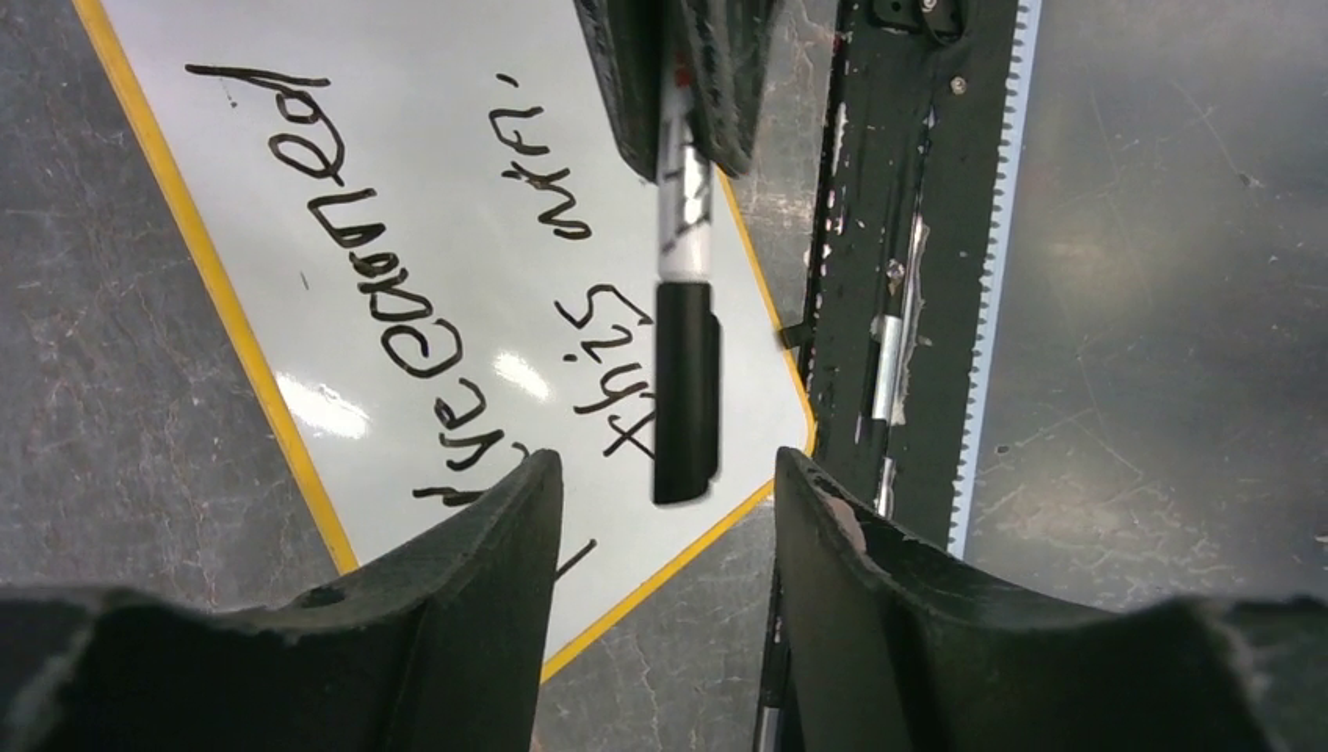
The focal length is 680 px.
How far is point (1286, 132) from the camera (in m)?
0.47
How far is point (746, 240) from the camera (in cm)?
41.1
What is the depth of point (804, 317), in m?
0.45
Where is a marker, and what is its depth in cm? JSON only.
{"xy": [685, 320], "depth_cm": 12.4}
